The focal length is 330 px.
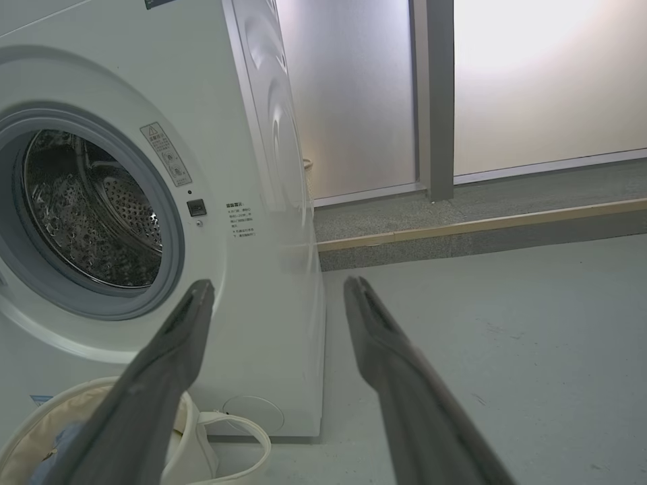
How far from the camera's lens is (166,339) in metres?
0.076

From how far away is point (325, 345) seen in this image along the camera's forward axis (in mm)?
830

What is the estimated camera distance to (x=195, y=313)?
8.5 centimetres

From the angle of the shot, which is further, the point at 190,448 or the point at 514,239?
the point at 514,239

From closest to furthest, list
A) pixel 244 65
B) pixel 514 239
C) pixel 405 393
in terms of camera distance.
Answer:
1. pixel 405 393
2. pixel 244 65
3. pixel 514 239

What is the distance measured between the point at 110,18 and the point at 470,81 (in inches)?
46.03

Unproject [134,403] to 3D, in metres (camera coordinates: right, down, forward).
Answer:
(-0.036, 0.031, 0.060)

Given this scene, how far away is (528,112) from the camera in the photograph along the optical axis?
1225 millimetres

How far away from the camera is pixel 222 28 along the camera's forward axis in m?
0.318

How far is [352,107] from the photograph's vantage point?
123.9 cm

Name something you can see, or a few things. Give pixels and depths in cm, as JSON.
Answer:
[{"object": "raised wooden-edged step", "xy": [509, 222], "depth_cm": 109.1}, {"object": "machine", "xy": [253, 270], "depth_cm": 43.5}]

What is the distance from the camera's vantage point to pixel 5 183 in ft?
1.424

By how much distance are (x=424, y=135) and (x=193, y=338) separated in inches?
51.36

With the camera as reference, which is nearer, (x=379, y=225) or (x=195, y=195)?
(x=195, y=195)

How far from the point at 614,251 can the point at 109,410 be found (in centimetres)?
132.1

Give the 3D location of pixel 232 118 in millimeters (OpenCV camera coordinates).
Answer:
(-99, -136, 353)

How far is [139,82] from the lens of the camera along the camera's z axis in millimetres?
338

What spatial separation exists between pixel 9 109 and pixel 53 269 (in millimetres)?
269
